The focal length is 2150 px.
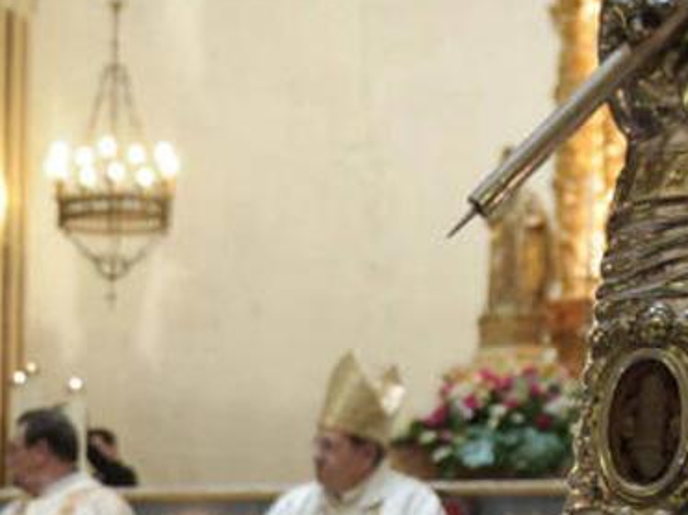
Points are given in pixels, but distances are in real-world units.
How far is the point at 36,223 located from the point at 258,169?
146cm

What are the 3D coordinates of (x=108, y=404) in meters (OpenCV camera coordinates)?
(-1.35, 0.85, 12.36)

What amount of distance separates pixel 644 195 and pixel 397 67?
1043 centimetres

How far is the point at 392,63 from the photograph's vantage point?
41.8 ft

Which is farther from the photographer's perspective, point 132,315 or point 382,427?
point 132,315

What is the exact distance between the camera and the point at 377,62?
12.8 meters

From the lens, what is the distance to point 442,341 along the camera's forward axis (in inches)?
481

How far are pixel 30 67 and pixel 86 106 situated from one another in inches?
17.8

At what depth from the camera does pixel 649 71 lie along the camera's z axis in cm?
240

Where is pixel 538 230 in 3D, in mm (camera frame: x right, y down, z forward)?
(908, -125, 10016)

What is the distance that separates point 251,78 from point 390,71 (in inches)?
33.3

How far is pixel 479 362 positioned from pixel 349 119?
321 cm

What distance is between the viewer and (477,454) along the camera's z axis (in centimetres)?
840

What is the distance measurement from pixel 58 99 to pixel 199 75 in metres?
0.96

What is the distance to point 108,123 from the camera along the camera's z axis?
1255 centimetres

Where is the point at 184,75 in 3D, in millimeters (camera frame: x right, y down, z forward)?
(-947, -1085, 12843)

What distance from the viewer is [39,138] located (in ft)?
40.0

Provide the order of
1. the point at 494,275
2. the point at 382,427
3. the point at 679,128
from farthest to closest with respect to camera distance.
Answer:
the point at 494,275 > the point at 382,427 > the point at 679,128

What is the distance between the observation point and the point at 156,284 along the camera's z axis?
12594 millimetres

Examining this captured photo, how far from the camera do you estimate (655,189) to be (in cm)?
232

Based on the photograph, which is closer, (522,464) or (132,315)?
(522,464)

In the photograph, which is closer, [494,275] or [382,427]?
[382,427]

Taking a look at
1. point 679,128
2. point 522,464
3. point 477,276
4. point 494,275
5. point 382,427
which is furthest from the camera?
point 477,276
